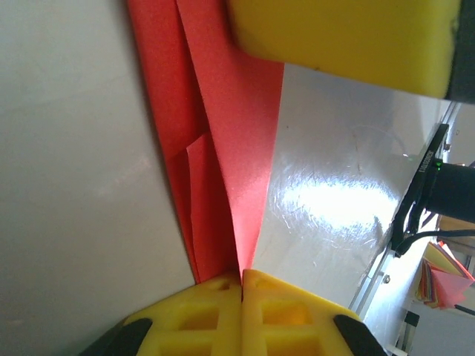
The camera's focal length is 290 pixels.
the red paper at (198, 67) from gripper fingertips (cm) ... 6.7
